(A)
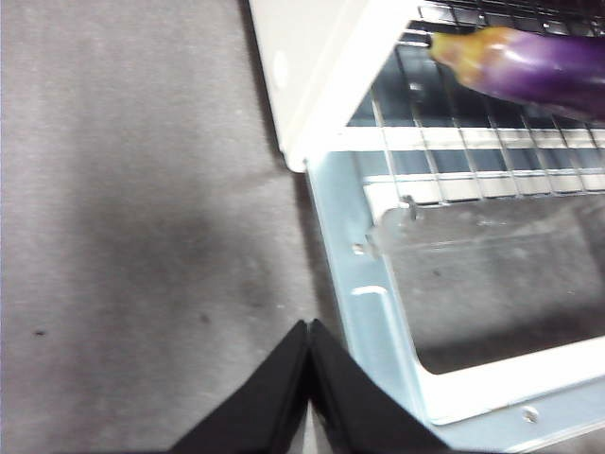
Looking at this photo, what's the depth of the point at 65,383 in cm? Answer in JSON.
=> {"value_cm": 19.6}
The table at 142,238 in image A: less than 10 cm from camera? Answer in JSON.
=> {"value": false}
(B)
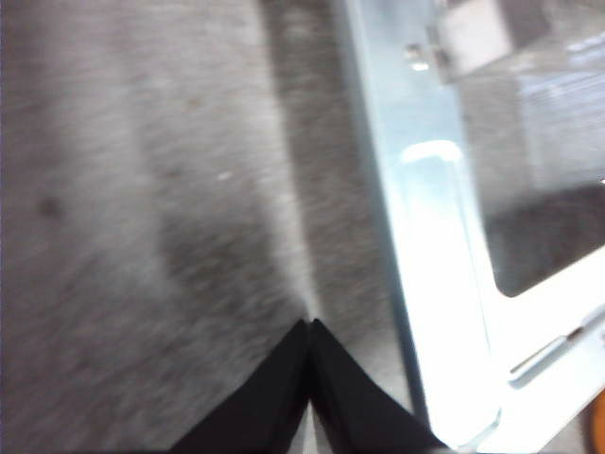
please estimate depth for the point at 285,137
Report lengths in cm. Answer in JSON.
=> {"value_cm": 13.1}
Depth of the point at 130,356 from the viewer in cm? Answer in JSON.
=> {"value_cm": 10.4}
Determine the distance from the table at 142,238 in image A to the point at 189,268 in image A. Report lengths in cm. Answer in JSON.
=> {"value_cm": 3.0}
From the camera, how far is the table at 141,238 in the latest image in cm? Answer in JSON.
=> {"value_cm": 10.7}
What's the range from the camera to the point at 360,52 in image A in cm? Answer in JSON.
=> {"value_cm": 16.5}
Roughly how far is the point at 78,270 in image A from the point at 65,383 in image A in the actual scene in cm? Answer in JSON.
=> {"value_cm": 5.3}
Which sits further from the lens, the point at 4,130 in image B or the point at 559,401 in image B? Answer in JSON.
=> {"value": "point at 559,401 in image B"}
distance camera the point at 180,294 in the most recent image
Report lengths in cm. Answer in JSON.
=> {"value_cm": 11.1}
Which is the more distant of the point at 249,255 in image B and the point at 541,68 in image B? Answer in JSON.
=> {"value": "point at 541,68 in image B"}
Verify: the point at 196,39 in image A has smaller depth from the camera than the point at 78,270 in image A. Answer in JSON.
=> {"value": false}
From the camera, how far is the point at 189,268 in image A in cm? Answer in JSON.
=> {"value_cm": 23.3}
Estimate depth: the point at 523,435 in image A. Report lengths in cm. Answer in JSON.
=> {"value_cm": 20.3}
